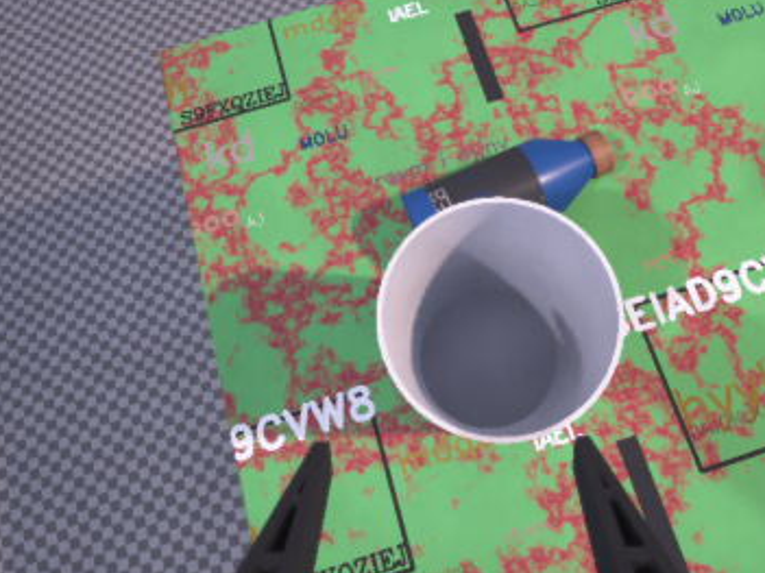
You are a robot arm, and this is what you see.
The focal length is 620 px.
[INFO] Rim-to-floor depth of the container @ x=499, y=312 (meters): 0.158 meters
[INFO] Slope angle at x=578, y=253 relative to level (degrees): 89°
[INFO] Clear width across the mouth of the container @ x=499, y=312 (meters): 0.093 meters
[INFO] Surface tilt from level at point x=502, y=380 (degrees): 0°
